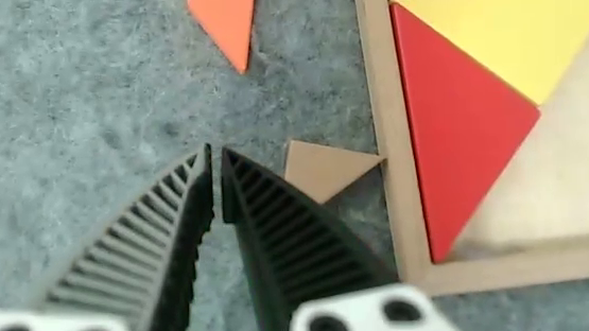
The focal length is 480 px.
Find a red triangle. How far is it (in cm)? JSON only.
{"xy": [470, 121], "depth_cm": 17.3}
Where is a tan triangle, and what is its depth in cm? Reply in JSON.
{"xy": [319, 171], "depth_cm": 16.7}
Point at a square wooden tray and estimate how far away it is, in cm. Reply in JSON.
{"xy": [567, 261], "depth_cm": 16.8}
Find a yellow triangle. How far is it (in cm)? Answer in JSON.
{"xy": [524, 30], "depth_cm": 17.8}
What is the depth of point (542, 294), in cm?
16.9
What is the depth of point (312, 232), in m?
0.097
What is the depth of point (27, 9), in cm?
18.1
